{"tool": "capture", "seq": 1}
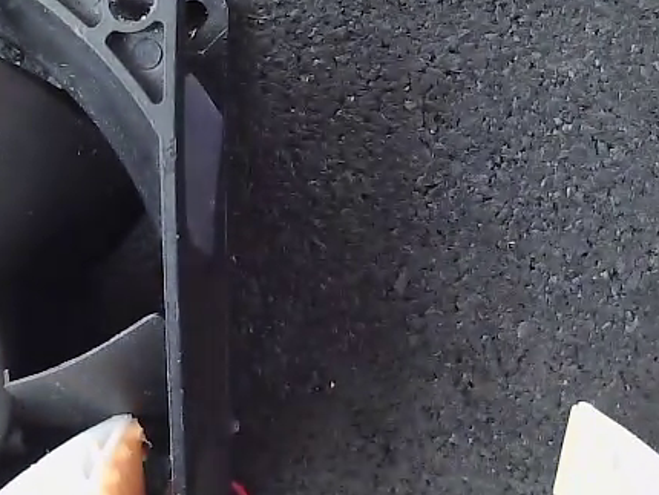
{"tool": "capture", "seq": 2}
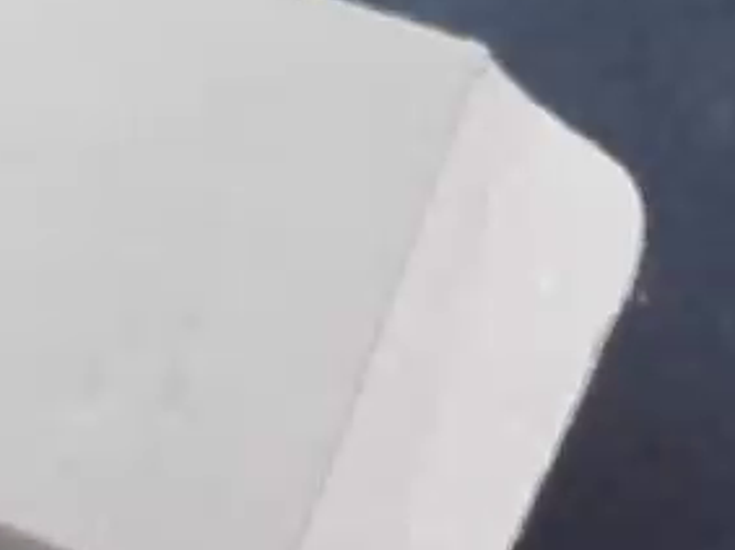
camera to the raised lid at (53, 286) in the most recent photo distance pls 294 millimetres
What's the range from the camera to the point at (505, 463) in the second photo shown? 219 millimetres
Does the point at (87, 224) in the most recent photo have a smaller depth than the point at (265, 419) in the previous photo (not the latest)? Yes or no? no
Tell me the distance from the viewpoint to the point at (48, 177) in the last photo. 298 millimetres
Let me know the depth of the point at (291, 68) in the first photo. 121 millimetres
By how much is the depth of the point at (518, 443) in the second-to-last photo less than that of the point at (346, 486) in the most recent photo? 143 millimetres
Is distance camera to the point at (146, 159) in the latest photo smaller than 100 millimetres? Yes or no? no
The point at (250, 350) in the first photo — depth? 130 millimetres
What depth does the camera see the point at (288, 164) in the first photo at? 124 millimetres
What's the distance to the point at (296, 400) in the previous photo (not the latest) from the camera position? 131 millimetres
